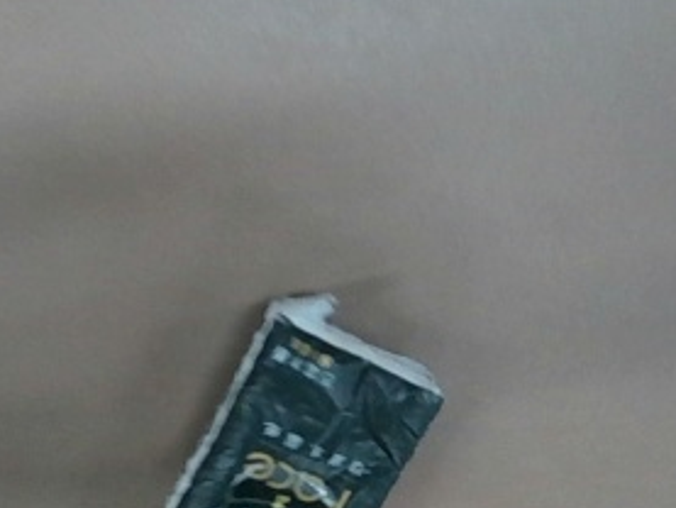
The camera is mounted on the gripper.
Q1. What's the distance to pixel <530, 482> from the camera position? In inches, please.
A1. Approximately 11.9 in.

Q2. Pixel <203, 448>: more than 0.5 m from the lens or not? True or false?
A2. False.

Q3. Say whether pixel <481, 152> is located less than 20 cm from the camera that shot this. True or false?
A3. False.

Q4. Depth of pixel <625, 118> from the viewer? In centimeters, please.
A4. About 27.5 cm.

